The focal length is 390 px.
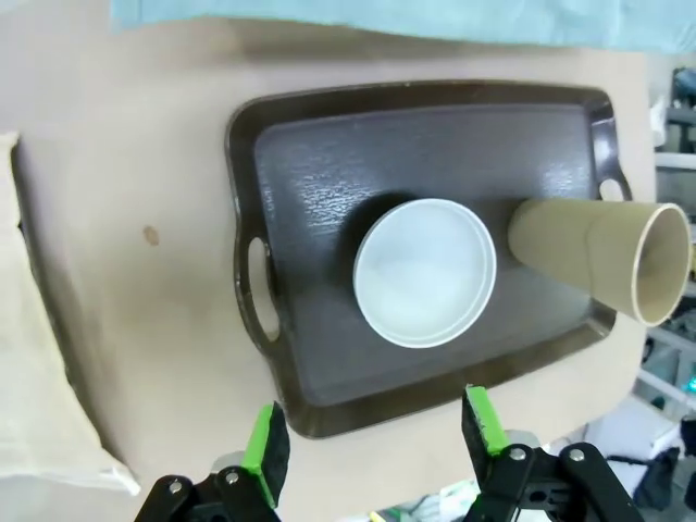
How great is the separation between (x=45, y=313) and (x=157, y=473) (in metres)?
0.193

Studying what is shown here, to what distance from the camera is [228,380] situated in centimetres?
33.2

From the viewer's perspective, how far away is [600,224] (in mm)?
242

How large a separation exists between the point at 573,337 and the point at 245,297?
0.372 meters

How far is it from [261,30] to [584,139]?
1.127 ft

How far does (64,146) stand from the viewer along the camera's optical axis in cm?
23.7

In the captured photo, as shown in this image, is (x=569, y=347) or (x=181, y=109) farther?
(x=569, y=347)

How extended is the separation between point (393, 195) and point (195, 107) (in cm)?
17.6

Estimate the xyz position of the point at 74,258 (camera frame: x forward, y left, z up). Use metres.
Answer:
(0.261, 0.210, 0.009)

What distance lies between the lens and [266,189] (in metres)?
0.301

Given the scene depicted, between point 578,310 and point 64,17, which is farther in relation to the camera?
point 578,310

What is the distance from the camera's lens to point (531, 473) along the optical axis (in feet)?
0.290

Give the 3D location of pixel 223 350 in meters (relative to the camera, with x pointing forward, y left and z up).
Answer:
(0.324, 0.102, -0.070)

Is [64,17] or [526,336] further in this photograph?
[526,336]

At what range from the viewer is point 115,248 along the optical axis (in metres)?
0.272

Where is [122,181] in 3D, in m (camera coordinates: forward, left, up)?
(0.262, 0.166, 0.067)

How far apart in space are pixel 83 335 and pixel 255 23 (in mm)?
289

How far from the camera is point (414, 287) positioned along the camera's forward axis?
0.331m

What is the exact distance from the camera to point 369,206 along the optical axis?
323mm

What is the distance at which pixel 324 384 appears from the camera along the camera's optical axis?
35.2cm

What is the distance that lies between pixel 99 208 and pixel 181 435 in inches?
8.61
